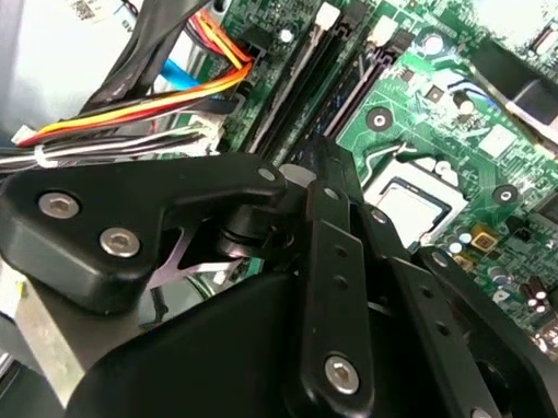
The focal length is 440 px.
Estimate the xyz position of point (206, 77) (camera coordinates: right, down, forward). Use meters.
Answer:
(-0.032, -0.059, 0.193)

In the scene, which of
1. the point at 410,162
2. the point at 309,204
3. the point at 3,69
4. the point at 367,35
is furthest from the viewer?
the point at 3,69

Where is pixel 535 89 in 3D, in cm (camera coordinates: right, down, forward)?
(7.0, -3.3, 11.4)

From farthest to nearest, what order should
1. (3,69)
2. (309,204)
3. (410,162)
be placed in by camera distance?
(3,69), (410,162), (309,204)

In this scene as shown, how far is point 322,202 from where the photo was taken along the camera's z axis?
0.397 feet

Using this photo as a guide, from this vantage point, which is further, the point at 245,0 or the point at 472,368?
the point at 245,0

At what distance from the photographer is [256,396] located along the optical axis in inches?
2.55

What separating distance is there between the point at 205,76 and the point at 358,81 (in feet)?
0.225

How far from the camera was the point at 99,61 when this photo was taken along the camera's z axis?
211mm

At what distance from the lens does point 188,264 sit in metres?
0.107

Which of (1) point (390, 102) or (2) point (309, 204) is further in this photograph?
(1) point (390, 102)

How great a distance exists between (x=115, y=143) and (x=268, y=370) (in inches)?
4.64

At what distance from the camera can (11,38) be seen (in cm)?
21.1

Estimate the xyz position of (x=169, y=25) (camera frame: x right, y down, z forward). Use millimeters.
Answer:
(-30, -49, 115)

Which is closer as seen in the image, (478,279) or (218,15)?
(218,15)

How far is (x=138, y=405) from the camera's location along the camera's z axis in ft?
0.184

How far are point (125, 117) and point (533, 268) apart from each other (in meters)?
0.219

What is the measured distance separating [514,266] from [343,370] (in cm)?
20.4

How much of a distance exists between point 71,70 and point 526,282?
0.267m

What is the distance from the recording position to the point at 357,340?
2.87 inches

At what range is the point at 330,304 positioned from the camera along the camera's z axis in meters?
0.078

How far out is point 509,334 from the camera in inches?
4.01

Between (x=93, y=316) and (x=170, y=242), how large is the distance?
0.097 feet
